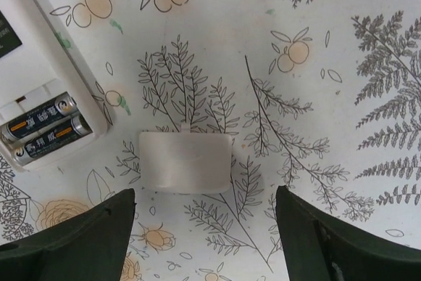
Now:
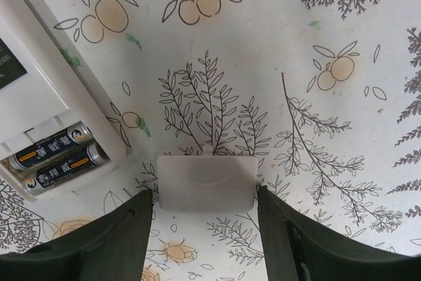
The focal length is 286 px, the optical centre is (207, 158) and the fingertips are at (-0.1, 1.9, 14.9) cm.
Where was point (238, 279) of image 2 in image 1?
[217, 271]
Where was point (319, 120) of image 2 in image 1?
[283, 100]
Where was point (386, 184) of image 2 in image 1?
[353, 167]
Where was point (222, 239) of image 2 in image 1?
[199, 225]
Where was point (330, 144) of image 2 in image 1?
[294, 125]
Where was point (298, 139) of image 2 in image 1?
[264, 120]
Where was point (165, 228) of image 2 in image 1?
[144, 210]
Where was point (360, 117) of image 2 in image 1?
[320, 99]
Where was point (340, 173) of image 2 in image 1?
[307, 155]
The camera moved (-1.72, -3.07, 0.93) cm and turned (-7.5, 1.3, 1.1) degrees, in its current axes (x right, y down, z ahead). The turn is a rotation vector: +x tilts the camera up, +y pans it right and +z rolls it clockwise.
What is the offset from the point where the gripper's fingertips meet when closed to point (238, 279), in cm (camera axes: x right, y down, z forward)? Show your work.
In image 1: (217, 271)
Lens distortion: small
With the camera's turn undone = (217, 271) rotated by (7.5, -1.3, -1.1) degrees = (212, 229)
Disparity in y = 229 - 279 = -50 px
Pixels from centre = 229 - 158 = 71 px
Depth = (focal length * move down - pixels from centre * move ahead) / disparity = (286 * (-3.07) - 71 * 0.93) / (-50) = (-878.02 - 66.03) / (-50) = -944.05 / (-50) = 18.9 cm
Right of the camera = (x - centre x) * depth / focal length = (238 - 207) * 18.9 / 286 = 2.0 cm
Down from the camera = (y - centre y) * depth / focal length = (279 - 158) * 18.9 / 286 = 8.0 cm
Offset = (right, down, depth) - fingertips = (2.0, 8.0, 18.9) - (-0.1, 1.9, 14.9) = (2.1, 6.1, 4.0) cm
Between the fingers? no
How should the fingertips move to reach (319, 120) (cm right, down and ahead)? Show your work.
In image 1: (283, 100)
Lens distortion: small
With the camera's turn undone = (283, 100) rotated by (7.5, -1.3, -1.1) degrees = (277, 59)
Disparity in y = 59 - 120 = -61 px
Pixels from centre = 59 - 158 = -99 px
Depth = (focal length * move down - pixels from centre * move ahead) / disparity = (286 * (-3.07) - (-99) * 0.93) / (-61) = (-878.02 - (-92.07)) / (-61) = -785.95 / (-61) = 12.9 cm
Right of the camera = (x - centre x) * depth / focal length = (319 - 207) * 12.9 / 286 = 5.1 cm
Down from the camera = (y - centre y) * depth / focal length = (120 - 158) * 12.9 / 286 = -1.7 cm
Offset = (right, down, depth) - fingertips = (5.1, -1.7, 12.9) - (-0.1, 1.9, 14.9) = (5.2, -3.6, -2.0) cm
Between the fingers? no
